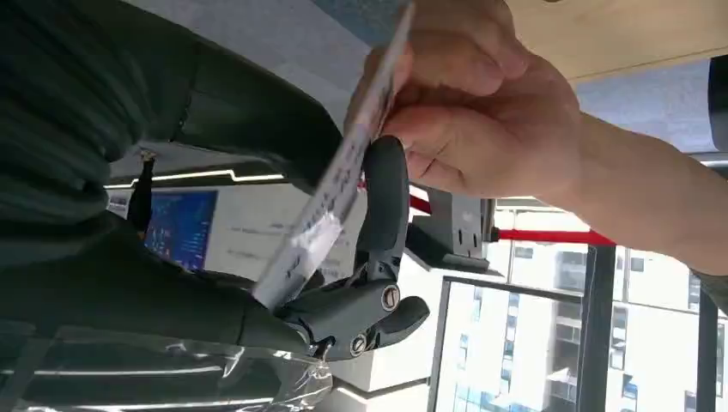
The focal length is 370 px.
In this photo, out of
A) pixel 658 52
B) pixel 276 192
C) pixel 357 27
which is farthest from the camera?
pixel 276 192

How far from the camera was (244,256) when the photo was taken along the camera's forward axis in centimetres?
474.3

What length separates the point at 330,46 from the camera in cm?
192.1

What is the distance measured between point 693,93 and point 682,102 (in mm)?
108

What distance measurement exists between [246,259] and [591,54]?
4662 mm

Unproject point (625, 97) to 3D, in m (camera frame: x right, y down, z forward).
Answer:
(1.430, -0.611, 2.015)

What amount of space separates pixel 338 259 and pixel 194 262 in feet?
10.317

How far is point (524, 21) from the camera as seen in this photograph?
40.8 centimetres

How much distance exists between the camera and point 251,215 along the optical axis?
483.5cm

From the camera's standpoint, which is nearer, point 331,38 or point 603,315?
point 331,38

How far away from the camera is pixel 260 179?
4898 millimetres

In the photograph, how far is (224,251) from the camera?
16.747ft

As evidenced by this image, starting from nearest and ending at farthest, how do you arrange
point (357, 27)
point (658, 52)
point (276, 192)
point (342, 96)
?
point (658, 52) → point (357, 27) → point (342, 96) → point (276, 192)

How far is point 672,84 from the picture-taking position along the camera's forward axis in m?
1.825

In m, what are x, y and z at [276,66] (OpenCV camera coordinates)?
(-0.537, -0.865, 2.248)

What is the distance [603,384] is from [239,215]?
4.350 metres

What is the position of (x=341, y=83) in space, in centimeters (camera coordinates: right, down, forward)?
(-14.6, -78.8, 233.5)

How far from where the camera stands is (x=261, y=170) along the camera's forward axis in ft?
16.190

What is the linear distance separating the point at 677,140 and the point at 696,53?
2641 millimetres

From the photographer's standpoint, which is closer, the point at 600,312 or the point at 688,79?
the point at 688,79

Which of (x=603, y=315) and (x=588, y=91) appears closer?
(x=588, y=91)

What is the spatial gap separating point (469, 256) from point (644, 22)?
0.933 m

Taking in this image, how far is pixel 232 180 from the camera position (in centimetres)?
539.7
